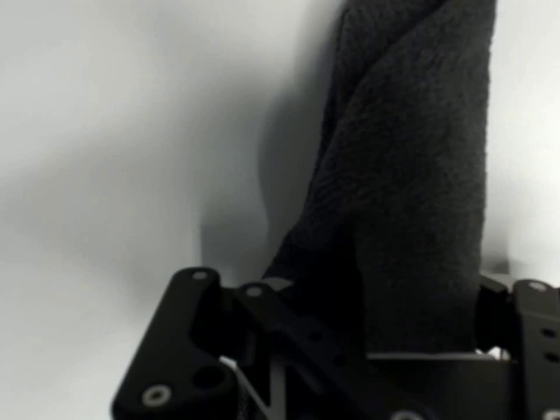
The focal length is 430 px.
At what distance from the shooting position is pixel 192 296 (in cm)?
11.8

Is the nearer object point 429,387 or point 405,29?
point 429,387

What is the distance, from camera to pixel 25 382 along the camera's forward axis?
0.590ft

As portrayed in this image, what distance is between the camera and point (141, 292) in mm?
170

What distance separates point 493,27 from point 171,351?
0.404ft

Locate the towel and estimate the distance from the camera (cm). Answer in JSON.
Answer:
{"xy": [411, 151], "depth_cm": 12.4}

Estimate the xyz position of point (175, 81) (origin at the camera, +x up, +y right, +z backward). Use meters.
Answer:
(0.047, -0.038, -0.157)

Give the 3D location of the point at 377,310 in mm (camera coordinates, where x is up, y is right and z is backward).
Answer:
(-30, 30, -128)

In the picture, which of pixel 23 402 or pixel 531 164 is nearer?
pixel 531 164

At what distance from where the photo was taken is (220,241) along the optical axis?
16.5cm

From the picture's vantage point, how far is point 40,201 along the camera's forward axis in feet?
0.55

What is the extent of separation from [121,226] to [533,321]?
14.0 cm

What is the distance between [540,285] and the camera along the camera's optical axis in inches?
4.74

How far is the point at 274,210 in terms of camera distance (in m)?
0.16

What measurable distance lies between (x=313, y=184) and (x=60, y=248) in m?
0.10

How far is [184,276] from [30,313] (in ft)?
0.28

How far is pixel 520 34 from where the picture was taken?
5.73 inches

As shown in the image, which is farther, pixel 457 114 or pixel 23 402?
pixel 23 402
